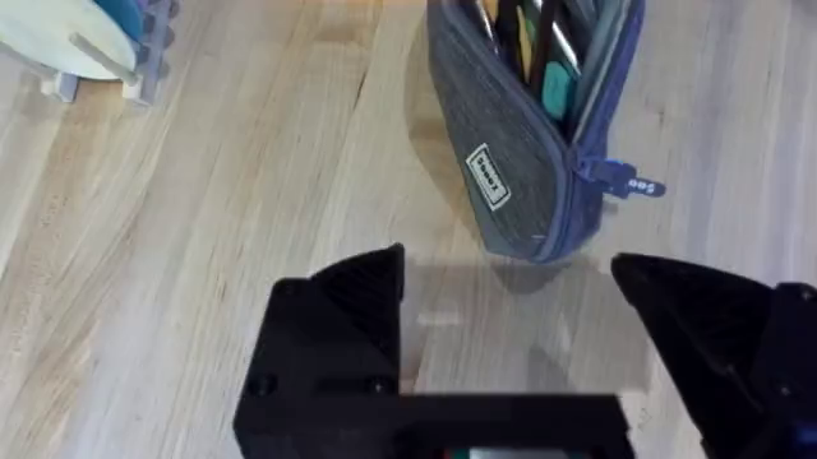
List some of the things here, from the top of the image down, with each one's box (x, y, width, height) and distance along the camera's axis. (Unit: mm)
1. gray pencil case: [428, 0, 237, 263]; 249 mm
2. white plate: [0, 0, 137, 80]; 305 mm
3. pen: [495, 0, 30, 82]; 306 mm
4. pen: [530, 0, 29, 99]; 301 mm
5. pen: [525, 0, 57, 78]; 300 mm
6. pen: [517, 6, 15, 77]; 305 mm
7. teal eraser: [541, 61, 33, 60]; 297 mm

